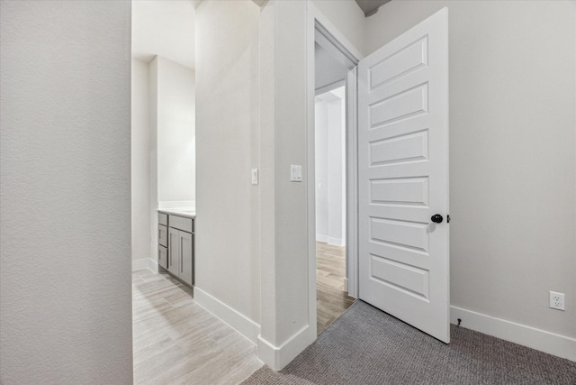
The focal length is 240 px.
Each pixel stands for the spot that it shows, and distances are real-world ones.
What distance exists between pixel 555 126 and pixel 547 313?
1219 millimetres

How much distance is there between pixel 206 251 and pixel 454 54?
269 cm

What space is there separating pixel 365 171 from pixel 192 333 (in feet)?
6.47

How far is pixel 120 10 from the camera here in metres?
0.82

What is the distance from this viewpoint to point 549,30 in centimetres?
155

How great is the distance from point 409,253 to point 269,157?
52.1 inches

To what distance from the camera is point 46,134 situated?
0.70 meters

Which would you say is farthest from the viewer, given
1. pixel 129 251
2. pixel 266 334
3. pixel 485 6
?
pixel 485 6

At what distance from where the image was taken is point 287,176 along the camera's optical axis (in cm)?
150

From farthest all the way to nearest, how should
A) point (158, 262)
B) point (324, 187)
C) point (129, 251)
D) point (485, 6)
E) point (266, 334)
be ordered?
point (324, 187), point (158, 262), point (485, 6), point (266, 334), point (129, 251)

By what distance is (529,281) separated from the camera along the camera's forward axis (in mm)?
1619

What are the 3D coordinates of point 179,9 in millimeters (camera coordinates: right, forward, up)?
(-1088, 2371, 1833)

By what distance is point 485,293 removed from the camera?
178 cm

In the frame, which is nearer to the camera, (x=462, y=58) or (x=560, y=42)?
(x=560, y=42)

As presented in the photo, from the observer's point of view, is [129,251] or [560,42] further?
[560,42]

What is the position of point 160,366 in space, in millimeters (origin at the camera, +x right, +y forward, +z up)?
(-776, 1439, -1058)

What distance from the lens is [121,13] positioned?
826mm

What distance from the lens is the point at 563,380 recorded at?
1307 millimetres

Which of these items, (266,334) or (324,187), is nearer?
(266,334)

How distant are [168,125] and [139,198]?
109 cm

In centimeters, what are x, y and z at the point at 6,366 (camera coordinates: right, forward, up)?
(-75, 63, -47)

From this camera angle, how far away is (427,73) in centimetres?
171

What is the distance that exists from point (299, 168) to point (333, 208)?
10.9 feet
